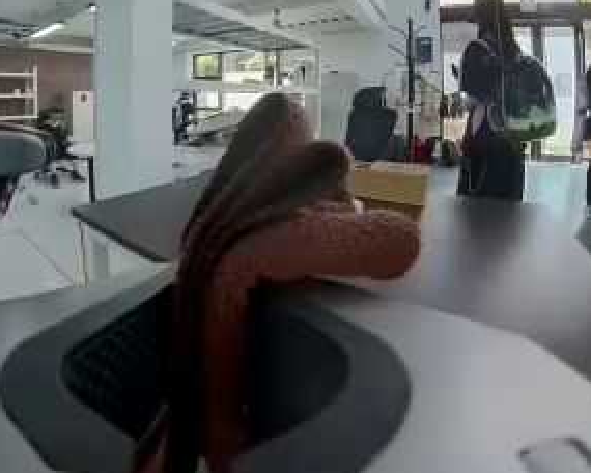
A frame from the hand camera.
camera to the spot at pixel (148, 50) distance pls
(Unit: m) Somewhere near 0.924 meters.
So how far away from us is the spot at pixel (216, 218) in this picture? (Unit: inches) About 3.6 inches from the camera.
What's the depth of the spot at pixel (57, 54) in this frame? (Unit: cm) Somewhere near 360.3 centimeters.
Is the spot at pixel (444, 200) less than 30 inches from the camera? nope
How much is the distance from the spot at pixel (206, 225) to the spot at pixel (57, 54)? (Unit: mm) Roughly 5949 millimeters in a straight line.
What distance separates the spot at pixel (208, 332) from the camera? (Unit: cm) Its depth is about 10.3 centimeters.
